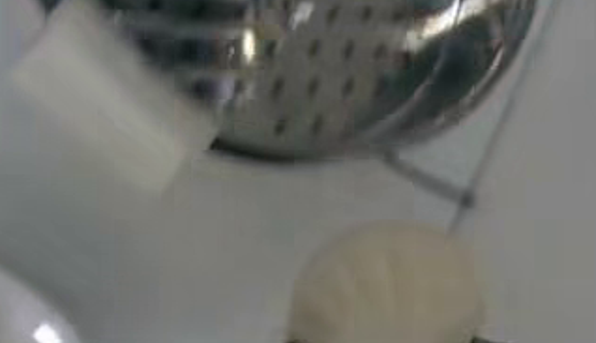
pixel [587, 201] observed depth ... 64.8 centimeters
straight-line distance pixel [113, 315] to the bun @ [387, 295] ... 30.2 centimeters
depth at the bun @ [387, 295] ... 23.3 centimeters
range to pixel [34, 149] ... 45.9 centimeters
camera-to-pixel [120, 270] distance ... 47.9 centimeters
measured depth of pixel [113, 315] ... 47.4 centimeters
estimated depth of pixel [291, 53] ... 37.6 centimeters
